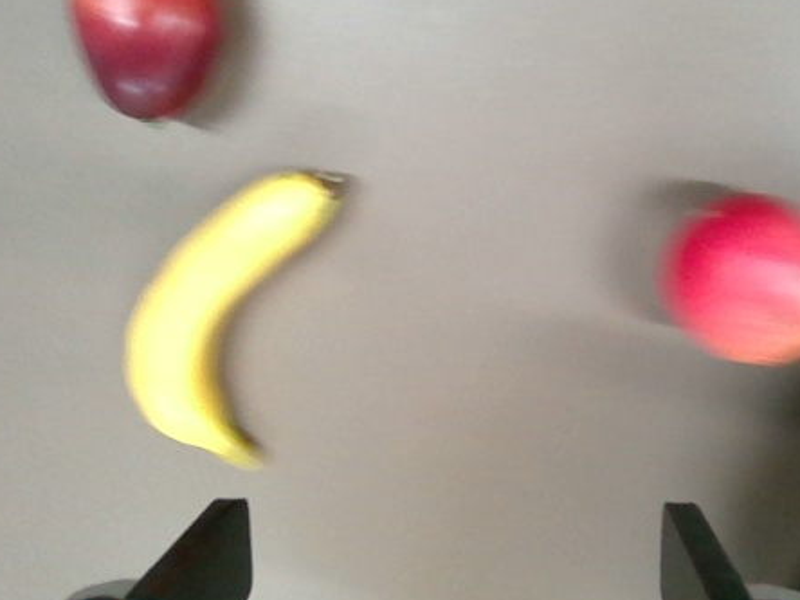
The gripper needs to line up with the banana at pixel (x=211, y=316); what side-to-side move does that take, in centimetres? The off-center distance of the banana at pixel (x=211, y=316) from the gripper centerline is 14.6 cm to the left.
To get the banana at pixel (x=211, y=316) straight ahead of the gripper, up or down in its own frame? For pointing at the banana at pixel (x=211, y=316), the required vertical shift in the tool frame is up.
